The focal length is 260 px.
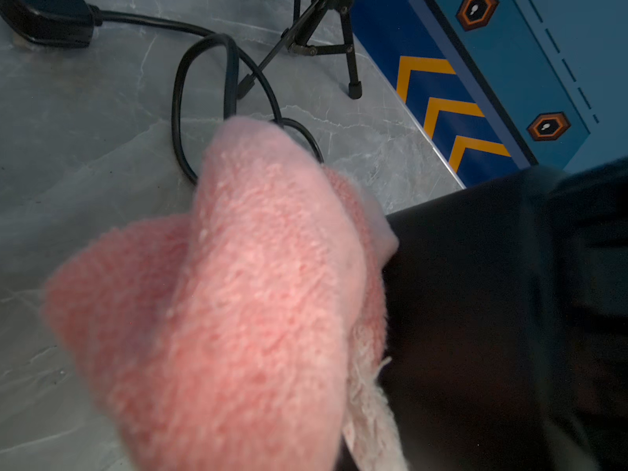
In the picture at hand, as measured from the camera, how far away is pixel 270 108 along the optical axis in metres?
0.268

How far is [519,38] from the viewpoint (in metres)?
0.378

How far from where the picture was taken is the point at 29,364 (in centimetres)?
13.6

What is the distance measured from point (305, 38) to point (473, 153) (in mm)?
374

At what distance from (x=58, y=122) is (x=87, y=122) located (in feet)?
0.052

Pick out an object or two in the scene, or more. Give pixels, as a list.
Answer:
- pink cloth [252, 285]

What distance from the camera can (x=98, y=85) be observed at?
183 millimetres

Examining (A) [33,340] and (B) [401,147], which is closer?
(A) [33,340]

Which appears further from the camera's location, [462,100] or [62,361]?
[462,100]

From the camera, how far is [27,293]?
141 millimetres

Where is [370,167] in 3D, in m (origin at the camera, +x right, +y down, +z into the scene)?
(0.070, -0.081, 0.339)

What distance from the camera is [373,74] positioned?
391 millimetres

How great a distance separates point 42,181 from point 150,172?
0.063 m

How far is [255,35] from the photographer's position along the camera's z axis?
0.914 feet

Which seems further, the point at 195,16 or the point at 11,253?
the point at 195,16

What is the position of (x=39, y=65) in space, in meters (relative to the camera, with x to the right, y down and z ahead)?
(-0.190, -0.110, 0.165)

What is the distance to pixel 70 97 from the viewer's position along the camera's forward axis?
0.563ft

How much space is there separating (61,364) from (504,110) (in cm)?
59.4
